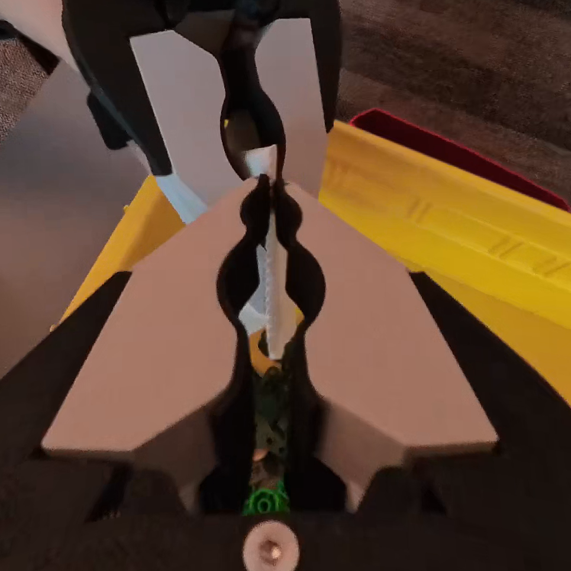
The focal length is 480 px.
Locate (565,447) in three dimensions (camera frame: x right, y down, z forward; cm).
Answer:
(3.8, 2.1, 6.8)

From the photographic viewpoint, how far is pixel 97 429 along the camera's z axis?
0.070 meters

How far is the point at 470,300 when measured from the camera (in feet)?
0.983

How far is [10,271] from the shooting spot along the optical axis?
1.022 ft

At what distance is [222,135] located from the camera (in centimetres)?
14.5

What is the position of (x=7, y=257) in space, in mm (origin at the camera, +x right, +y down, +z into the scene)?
(-184, -22, 313)

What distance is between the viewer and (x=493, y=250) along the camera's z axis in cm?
25.0

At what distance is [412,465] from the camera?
6.7 cm

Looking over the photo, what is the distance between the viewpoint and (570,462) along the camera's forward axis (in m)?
0.067

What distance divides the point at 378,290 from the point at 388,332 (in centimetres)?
1.1

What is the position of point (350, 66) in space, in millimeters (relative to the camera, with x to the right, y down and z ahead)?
(163, -552, 1118)

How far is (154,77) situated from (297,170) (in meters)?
0.056

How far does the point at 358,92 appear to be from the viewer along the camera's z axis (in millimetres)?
1109

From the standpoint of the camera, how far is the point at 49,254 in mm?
313
